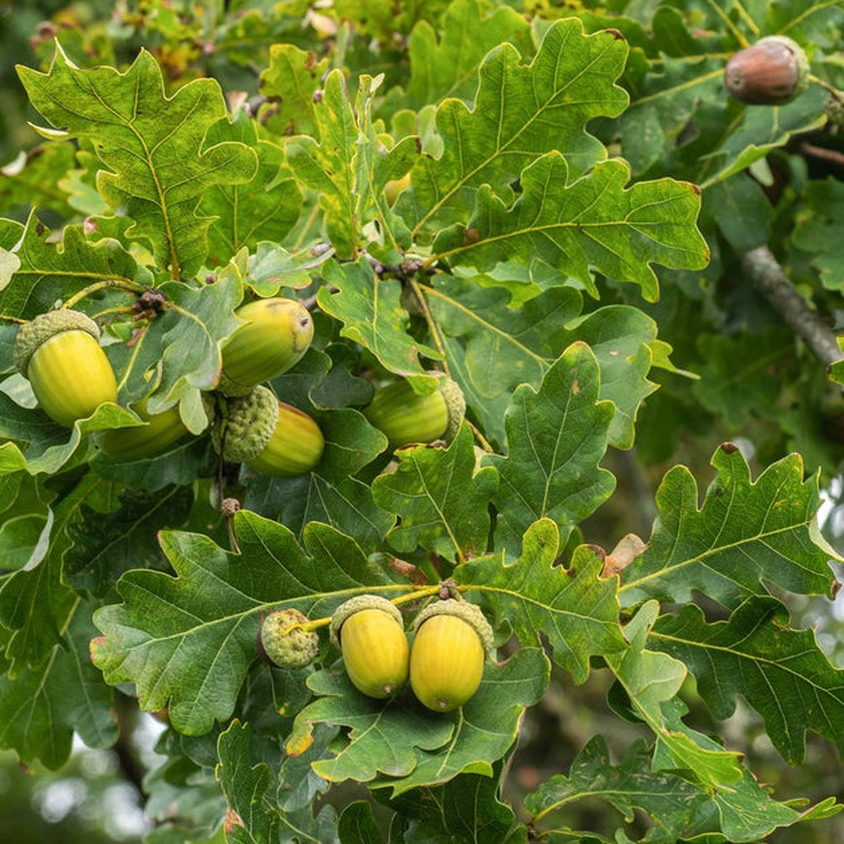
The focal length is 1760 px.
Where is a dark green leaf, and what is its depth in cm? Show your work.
Pixel: (146, 146)
Opposite edges: (58, 47), (208, 224)
Apparent size = √((208 − 58)² + (224 − 47)²) = 232 px
Physical size ≈ 5.8 cm
Depth = focal length × physical size ÷ apparent size = 1760 × 5.8 ÷ 232 = 44.0 cm
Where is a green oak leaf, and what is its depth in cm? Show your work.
Pixel: (225, 618)
Opposite edges: (105, 674), (354, 541)
Apparent size = √((354 − 105)² + (674 − 541)²) = 282 px
Physical size ≈ 7.0 cm
Depth = focal length × physical size ÷ apparent size = 1760 × 7.0 ÷ 282 = 43.7 cm
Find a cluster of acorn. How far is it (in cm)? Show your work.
Pixel: (232, 402)
Opposite edges: (19, 370), (461, 418)
Apparent size = √((461 − 19)² + (418 − 370)²) = 445 px
Physical size ≈ 11.0 cm
Depth = focal length × physical size ÷ apparent size = 1760 × 11.0 ÷ 445 = 43.5 cm
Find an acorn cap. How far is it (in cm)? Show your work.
Pixel: (47, 331)
Opposite edges: (14, 351), (86, 314)
Apparent size = √((86 − 14)² + (351 − 314)²) = 81 px
Physical size ≈ 2.0 cm
Depth = focal length × physical size ÷ apparent size = 1760 × 2.0 ÷ 81 = 43.5 cm
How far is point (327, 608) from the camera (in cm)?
43.8
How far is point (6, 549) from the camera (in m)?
0.522
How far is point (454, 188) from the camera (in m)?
0.496
